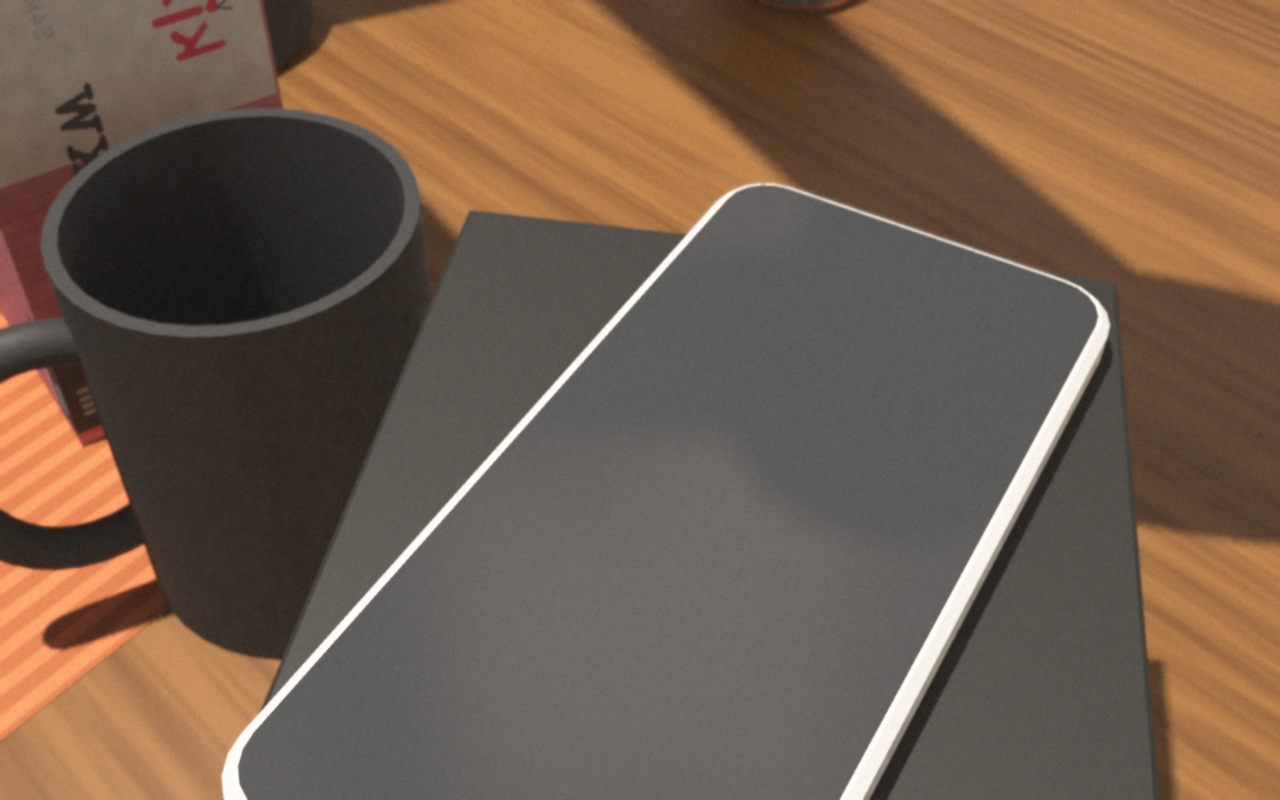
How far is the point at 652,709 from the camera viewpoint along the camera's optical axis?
0.605ft

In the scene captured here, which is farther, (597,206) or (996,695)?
(597,206)

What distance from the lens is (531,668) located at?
0.189m

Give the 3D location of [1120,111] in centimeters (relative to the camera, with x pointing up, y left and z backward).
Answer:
(9.7, -16.2, -50.4)

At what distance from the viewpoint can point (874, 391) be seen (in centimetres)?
22.5

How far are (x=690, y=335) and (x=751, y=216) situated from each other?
0.032 m

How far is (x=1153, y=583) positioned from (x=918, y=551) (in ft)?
0.594

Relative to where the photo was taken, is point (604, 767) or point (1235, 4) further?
point (1235, 4)

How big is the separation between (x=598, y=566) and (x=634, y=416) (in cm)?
2.9

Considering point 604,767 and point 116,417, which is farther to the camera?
point 116,417

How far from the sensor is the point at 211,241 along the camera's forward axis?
1.122ft

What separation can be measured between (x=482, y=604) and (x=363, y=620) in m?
0.015

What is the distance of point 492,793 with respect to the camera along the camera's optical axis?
17.6 centimetres

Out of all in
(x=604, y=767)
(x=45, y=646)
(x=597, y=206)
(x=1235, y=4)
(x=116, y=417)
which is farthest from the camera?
(x=1235, y=4)

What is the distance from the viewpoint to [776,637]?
192 millimetres

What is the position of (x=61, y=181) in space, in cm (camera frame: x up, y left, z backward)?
(5.0, 13.2, -34.1)

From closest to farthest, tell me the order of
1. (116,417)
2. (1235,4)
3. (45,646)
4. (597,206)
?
(116,417) < (45,646) < (597,206) < (1235,4)

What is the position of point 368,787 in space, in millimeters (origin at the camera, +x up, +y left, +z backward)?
(-46, 32, -176)

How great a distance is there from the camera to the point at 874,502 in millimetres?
209

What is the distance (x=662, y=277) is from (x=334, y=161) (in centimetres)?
11.5

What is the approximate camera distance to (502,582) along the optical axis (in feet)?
0.651

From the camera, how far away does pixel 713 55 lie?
52.8 centimetres

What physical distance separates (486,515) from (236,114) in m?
0.155
